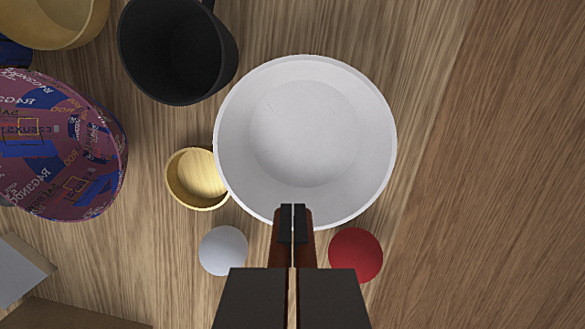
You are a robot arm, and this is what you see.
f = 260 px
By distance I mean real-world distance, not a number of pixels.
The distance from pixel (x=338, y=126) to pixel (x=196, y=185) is 17 centimeters.
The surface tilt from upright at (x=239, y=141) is 20°.
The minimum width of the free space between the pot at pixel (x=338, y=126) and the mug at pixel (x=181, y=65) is 1 centimeter.
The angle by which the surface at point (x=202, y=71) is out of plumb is 90°.
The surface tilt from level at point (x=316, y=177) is 0°.
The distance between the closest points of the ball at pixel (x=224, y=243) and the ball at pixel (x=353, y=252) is 9 centimeters.
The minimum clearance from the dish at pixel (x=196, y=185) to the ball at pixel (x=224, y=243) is 2 centimeters.
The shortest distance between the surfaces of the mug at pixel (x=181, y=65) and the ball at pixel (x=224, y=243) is 14 centimeters.
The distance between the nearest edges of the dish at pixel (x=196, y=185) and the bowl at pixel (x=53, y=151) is 3 centimeters.
